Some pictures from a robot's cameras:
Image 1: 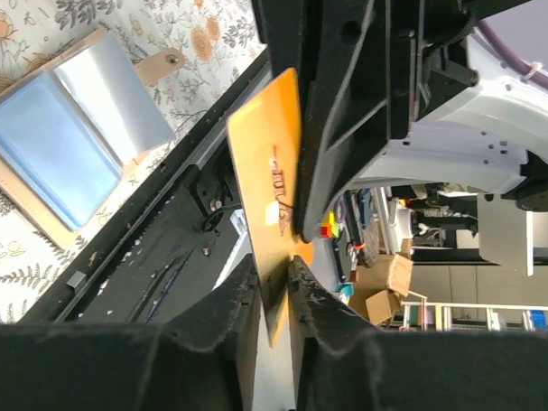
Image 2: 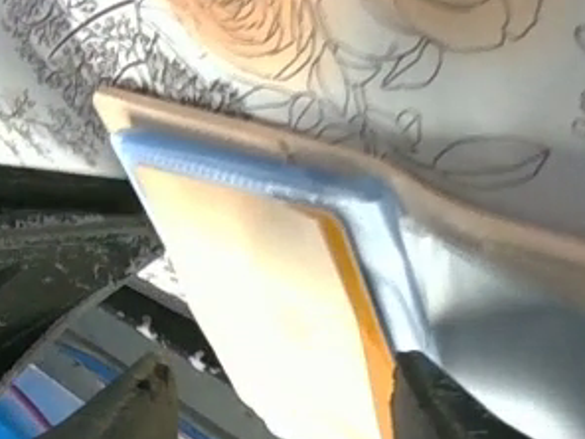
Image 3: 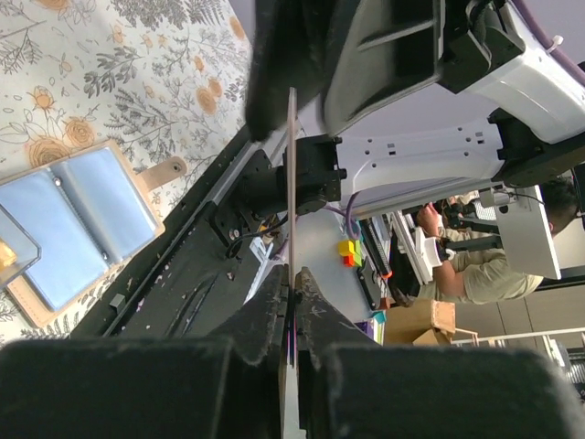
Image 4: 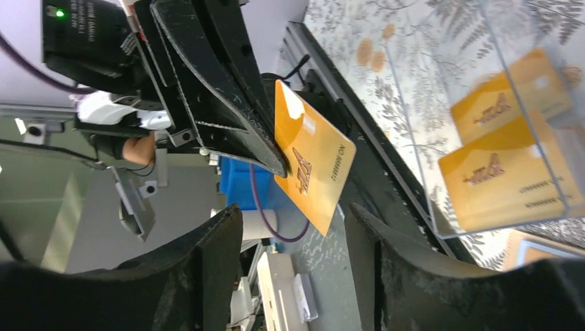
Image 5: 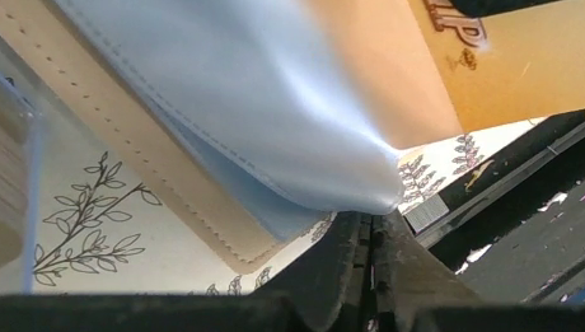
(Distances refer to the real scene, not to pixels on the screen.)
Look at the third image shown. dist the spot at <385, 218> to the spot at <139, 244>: 37in
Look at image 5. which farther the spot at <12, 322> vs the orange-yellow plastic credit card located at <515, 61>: the orange-yellow plastic credit card located at <515, 61>
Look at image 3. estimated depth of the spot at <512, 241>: 42in
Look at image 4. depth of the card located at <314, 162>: 6in
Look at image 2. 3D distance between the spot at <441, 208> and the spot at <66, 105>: 4in
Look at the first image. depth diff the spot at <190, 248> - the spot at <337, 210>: -17in
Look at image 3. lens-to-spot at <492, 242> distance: 54in
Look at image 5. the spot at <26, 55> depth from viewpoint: 4in
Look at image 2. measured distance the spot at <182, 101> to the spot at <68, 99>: 2in
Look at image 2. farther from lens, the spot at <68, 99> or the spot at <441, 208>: the spot at <68, 99>
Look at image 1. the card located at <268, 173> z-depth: 5in
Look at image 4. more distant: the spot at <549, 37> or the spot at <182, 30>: the spot at <549, 37>
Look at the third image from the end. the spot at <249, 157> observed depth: 24in
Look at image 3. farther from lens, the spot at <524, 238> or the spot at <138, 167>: the spot at <524, 238>
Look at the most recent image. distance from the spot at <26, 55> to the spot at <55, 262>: 2in
